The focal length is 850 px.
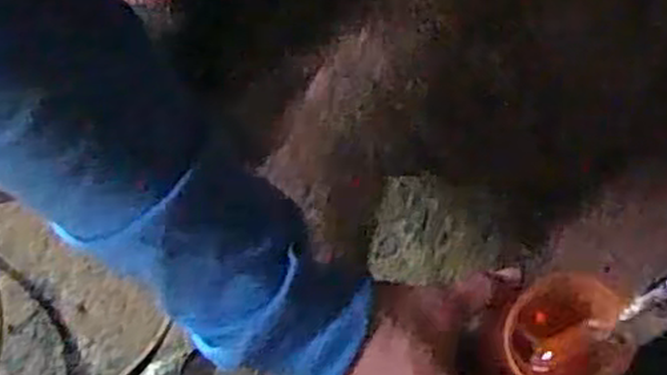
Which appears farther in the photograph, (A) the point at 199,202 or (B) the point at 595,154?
(B) the point at 595,154

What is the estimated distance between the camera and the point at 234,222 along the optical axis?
0.37m

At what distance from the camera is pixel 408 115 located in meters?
0.50

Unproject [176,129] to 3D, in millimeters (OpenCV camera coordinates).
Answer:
(-69, -26, 386)

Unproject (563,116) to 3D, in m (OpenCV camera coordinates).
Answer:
(0.140, -0.043, 0.504)

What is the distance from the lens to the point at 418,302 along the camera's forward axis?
1.302 ft

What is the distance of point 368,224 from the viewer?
1.583 ft

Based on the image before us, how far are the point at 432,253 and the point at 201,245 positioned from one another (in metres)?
0.16

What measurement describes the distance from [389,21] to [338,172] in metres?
0.10

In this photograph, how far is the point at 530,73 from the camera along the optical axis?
50.8 cm

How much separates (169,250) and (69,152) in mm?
55

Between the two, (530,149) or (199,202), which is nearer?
(199,202)

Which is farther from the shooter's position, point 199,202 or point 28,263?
point 28,263

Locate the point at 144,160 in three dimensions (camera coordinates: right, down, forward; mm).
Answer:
(-79, -11, 367)

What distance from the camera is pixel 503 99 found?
505 mm

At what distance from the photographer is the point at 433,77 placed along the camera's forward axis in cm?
50.2

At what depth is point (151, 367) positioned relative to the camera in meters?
0.46

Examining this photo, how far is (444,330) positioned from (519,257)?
0.315ft

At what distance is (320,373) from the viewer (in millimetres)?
375

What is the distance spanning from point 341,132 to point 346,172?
0.03 metres

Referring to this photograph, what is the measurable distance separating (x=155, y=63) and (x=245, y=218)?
82 millimetres
